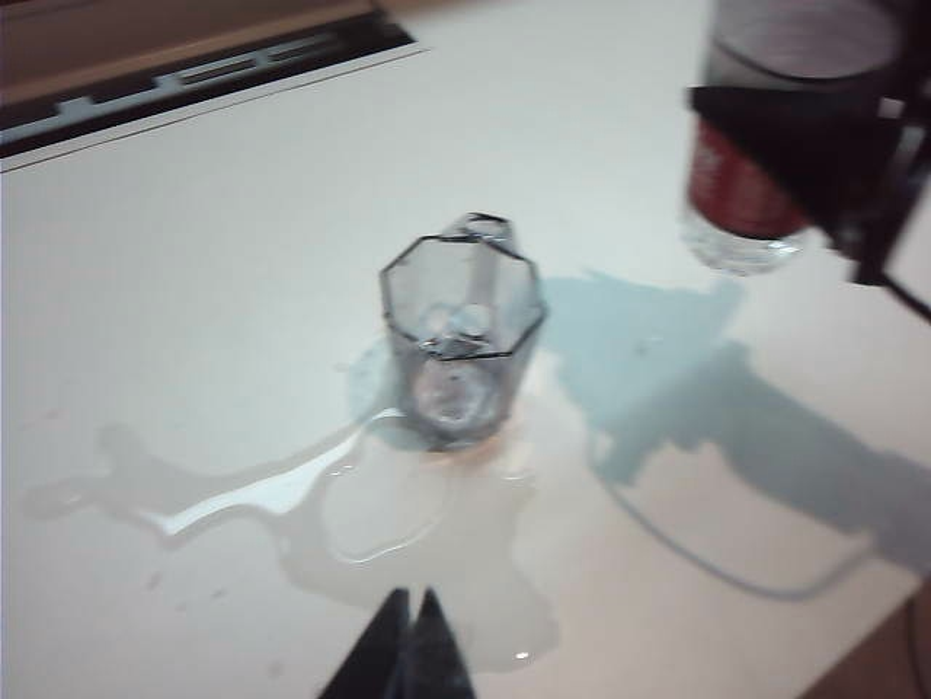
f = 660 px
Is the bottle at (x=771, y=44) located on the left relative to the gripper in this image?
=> no
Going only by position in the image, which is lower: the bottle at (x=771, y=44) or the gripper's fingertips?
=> the gripper's fingertips
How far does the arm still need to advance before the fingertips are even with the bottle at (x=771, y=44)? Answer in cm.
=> 20.7
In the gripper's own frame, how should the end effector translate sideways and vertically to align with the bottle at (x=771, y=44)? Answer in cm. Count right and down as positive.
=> [11.6, -6.0]
